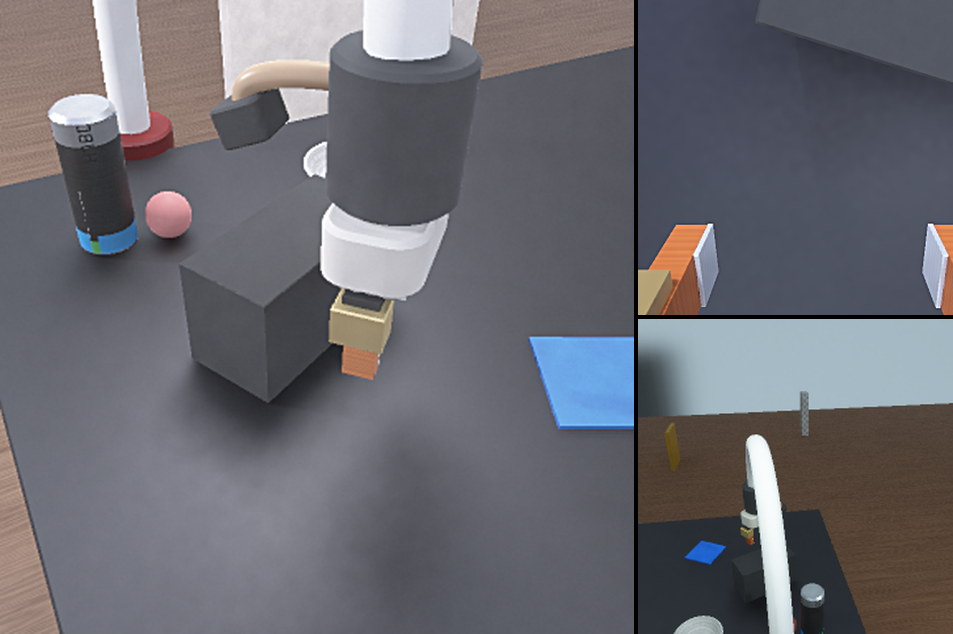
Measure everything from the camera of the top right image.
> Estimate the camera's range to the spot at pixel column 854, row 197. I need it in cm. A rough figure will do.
22 centimetres.
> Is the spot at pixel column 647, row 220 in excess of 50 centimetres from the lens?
no
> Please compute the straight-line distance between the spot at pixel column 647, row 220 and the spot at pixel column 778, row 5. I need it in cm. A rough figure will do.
It comes to 18 centimetres.
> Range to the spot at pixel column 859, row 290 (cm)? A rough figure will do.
Roughly 24 centimetres from the viewpoint.
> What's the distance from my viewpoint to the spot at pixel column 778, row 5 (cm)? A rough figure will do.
Its depth is about 10 centimetres.
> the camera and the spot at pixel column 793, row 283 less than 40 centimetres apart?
yes
